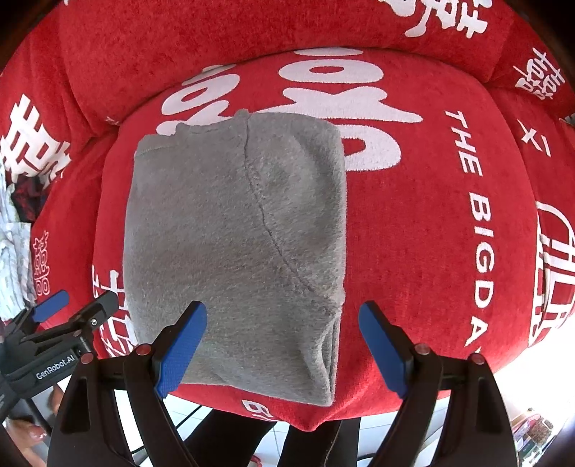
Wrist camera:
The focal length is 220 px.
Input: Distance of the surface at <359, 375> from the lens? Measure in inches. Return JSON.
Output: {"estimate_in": 7.3}
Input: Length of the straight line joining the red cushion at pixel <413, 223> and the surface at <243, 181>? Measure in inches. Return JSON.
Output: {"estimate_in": 6.5}
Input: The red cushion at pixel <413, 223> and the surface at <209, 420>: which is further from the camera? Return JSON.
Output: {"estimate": "surface at <209, 420>"}
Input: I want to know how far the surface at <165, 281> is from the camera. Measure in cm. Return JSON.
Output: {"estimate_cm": 16.7}
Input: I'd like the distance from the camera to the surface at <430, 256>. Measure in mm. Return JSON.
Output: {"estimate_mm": 182}
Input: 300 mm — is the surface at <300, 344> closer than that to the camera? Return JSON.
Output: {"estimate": true}
